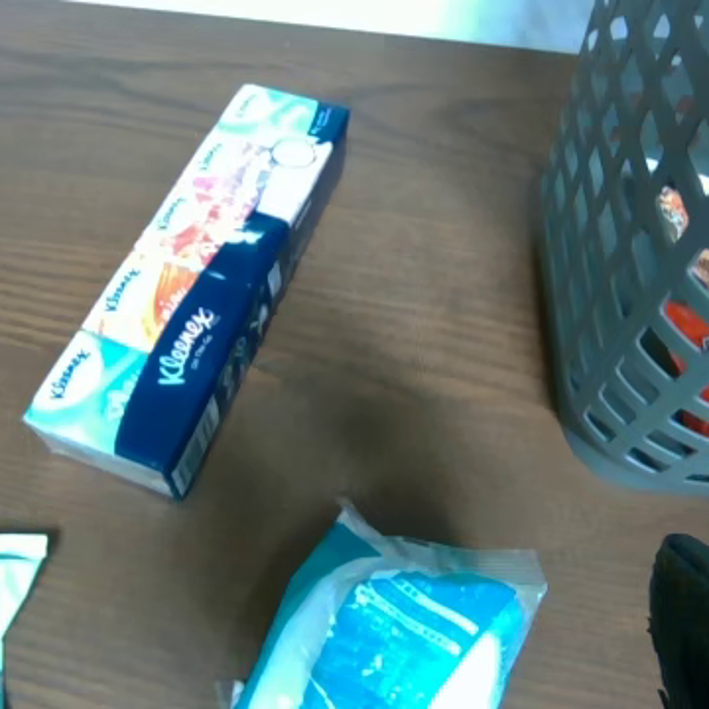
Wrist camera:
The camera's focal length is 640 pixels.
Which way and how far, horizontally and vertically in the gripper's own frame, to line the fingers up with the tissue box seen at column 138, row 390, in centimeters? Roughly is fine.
Left by 7 centimeters and down by 7 centimeters.
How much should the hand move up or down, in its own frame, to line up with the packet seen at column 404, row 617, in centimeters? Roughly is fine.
Down by 12 centimeters.
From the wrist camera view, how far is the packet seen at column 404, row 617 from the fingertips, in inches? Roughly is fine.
6 inches.
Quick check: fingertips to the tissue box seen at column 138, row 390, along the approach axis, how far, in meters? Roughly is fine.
0.19 meters.
